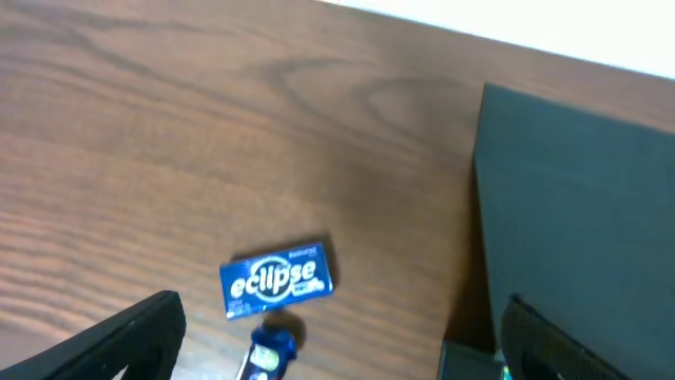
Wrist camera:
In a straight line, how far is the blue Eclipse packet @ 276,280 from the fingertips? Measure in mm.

Close to 159 millimeters.

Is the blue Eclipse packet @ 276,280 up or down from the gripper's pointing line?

Shift down.

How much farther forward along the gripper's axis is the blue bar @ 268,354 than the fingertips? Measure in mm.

86 millimeters more.

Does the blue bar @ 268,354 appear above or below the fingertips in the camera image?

The blue bar @ 268,354 appears below the fingertips in the camera image.

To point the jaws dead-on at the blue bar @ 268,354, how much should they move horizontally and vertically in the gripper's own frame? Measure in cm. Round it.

Move 5 centimeters left and 13 centimeters down.

